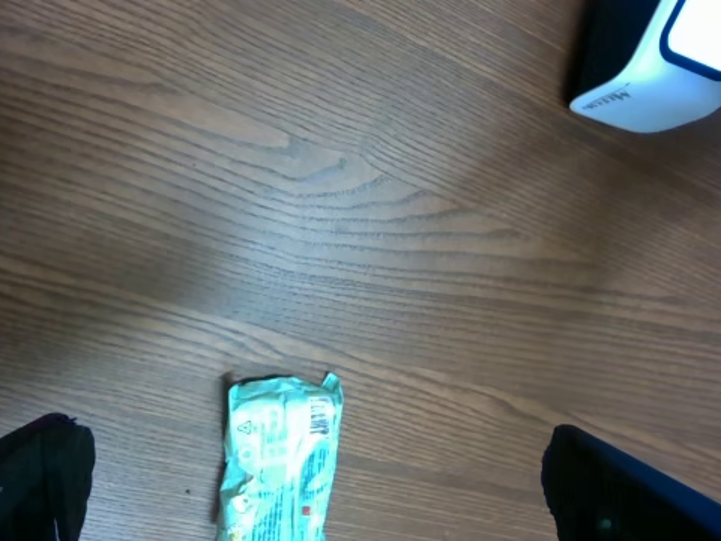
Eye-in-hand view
Q1. If the gripper were to line up with the green packet near [283, 435], would it shift left or right?
A1. left

Q2. Which one, up or down in the camera frame, makes the tool point straight at the white barcode scanner near [669, 47]?
A2. up

Q3. find the forward offset of the green packet near [283, 435] from the fingertips along the gripper's pointing direction
Give it in cm.
A3. 15.8

Q4. Measure the sideways offset of the white barcode scanner near [669, 47] from the jaws. Give it in cm. Count left as positive.
A4. -22.0

